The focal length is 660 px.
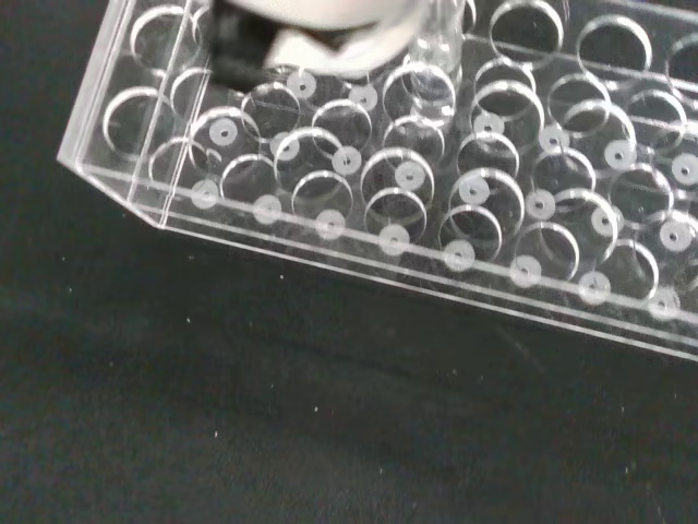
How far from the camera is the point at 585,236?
24.0 cm

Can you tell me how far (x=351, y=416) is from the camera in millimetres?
231

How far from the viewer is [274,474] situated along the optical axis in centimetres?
22.7

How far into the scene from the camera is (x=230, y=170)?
0.25 metres

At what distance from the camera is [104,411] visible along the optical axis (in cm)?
23.3

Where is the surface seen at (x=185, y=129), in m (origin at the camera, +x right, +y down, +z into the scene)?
(-0.060, -0.048, 0.239)

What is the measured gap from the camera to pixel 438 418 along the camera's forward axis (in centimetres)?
23.0

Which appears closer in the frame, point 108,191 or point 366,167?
point 108,191

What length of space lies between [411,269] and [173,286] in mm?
86

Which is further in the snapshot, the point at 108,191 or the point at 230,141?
the point at 230,141

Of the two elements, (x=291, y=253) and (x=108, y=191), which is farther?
(x=291, y=253)

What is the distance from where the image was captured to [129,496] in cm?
22.7

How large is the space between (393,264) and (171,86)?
0.10 m

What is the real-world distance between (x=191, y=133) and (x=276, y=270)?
59 millimetres

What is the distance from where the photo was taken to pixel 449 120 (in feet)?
0.81

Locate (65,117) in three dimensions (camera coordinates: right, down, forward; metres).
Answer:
(-0.109, -0.056, 0.257)

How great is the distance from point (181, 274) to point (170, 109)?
2.33 inches
